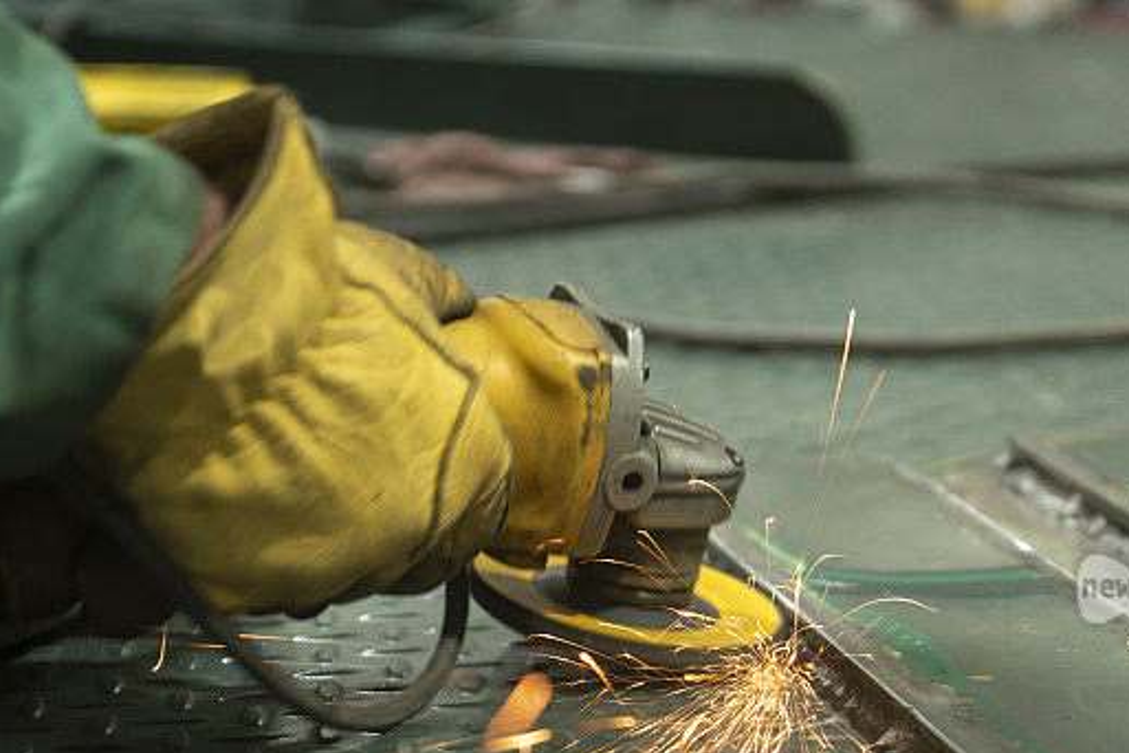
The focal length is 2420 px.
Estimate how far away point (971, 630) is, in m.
0.970
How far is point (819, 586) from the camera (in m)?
1.018
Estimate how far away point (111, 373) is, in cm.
75.3
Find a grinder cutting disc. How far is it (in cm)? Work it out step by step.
Pixel: (628, 624)
Edges: (476, 597), (777, 633)
Span in pixels = √((777 − 476)² + (633 − 597)²) = 303 px
Actual span ≈ 12.0 cm
Depth = focal length × actual span ÷ span in pixels = 2420 × 12.0 ÷ 303 = 95.8 cm
